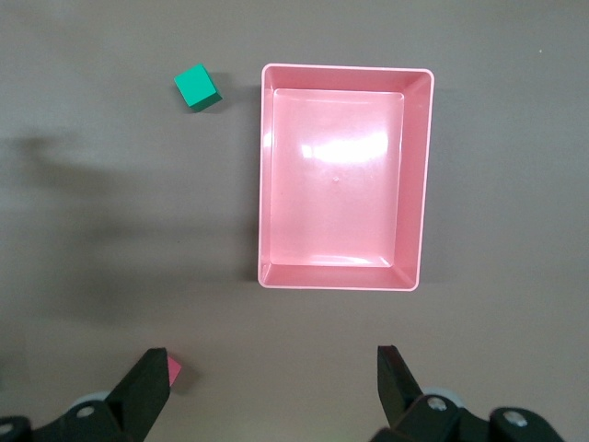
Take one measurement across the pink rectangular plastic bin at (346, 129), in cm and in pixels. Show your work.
True span ≈ 32.5 cm
Opposite edges: (343, 289), (347, 68)
Span in pixels = √((347 - 343)² + (289 - 68)²) = 221 px
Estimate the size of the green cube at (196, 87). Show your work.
True span ≈ 5.8 cm
Opposite edges: (187, 71), (207, 106)
Span in pixels = √((207 - 187)² + (106 - 71)²) = 40 px
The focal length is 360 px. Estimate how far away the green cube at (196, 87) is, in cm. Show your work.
Distance = focal length · true span / span in pixels = 360 · 5.8 / 40 = 52.2 cm
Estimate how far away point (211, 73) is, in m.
0.583
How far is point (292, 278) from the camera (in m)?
0.567
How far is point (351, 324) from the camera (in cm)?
64.7
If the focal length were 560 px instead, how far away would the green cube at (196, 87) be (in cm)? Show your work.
Distance = focal length · true span / span in pixels = 560 · 5.8 / 40 = 81.2 cm
